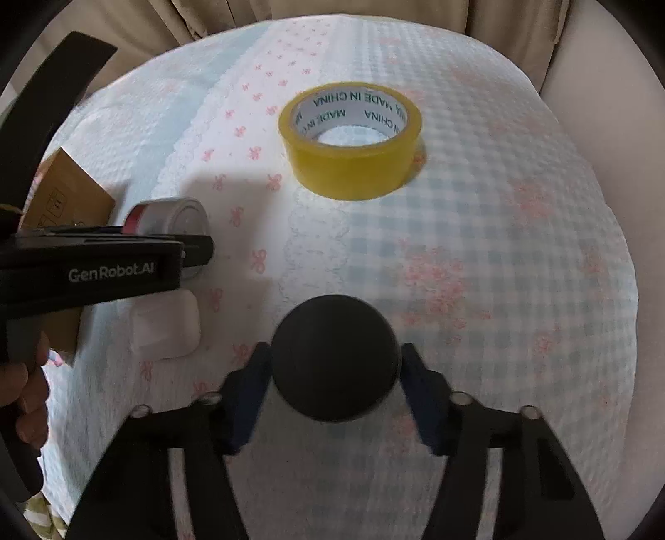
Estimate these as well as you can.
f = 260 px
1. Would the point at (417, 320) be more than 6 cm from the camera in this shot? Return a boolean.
True
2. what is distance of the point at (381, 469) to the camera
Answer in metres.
0.109 m.
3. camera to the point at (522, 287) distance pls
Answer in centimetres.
13.3 cm.
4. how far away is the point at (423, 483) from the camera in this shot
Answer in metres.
0.103 m.
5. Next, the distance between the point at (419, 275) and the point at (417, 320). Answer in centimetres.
2.7 cm.
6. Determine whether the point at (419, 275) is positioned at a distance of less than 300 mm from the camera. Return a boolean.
True
